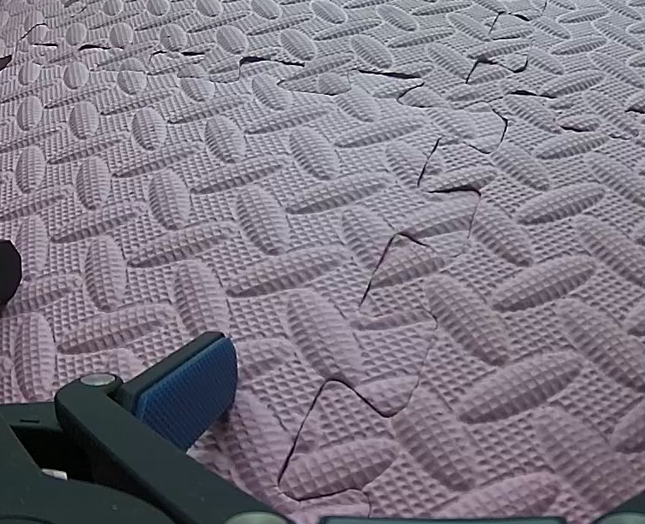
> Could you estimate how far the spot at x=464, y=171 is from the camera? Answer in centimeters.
roughly 21.8 centimeters
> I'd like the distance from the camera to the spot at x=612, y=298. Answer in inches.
roughly 6.6 inches
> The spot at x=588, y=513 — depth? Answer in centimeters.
roughly 12.6 centimeters
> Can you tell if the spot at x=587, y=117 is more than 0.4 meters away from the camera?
no
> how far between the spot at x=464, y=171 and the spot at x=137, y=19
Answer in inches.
roughly 9.5 inches
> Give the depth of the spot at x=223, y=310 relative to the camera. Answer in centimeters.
roughly 18.5 centimeters
